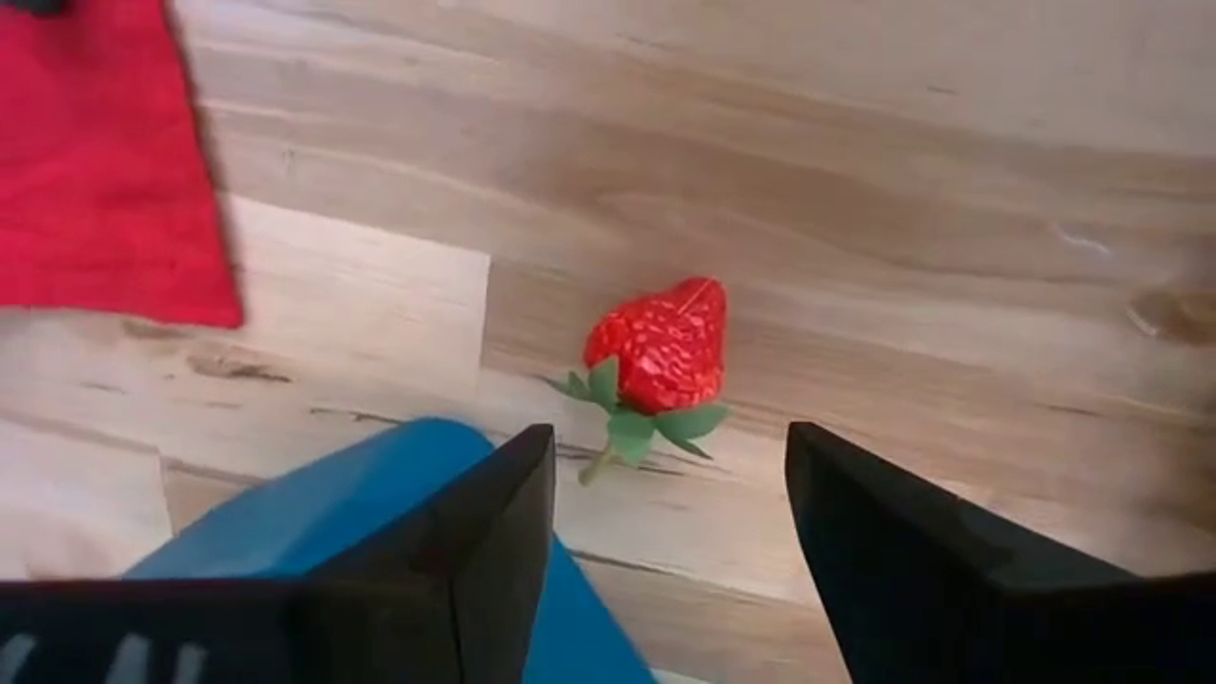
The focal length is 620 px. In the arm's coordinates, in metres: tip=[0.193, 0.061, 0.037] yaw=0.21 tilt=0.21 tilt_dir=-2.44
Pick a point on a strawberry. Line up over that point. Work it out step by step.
Strawberry: at (652, 354)
Where the gripper would land: (691, 382)
Error right in the image ≈ -0.008 m
Error up in the image ≈ 0.005 m
Image right, in the arm's axes = (cos(yaw), sin(yaw)) = (cos(0.21), sin(0.21)) = (0.978, 0.208)
Image up, in the arm's axes = (-sin(yaw), cos(yaw)) = (-0.208, 0.978)
Move = error right × image right + error up × image up = -0.008 × (0.978, 0.208) + 0.005 × (-0.208, 0.978) = (-0.009, 0.003) m
Target = tip + move = (0.193, 0.061) + (-0.009, 0.003) = (0.184, 0.064) m
Distance to move = √((-0.009)² + 0.003²) = 0.009 m
Lined up already (within 0.02 m)? 0.009 < 0.02, so yes
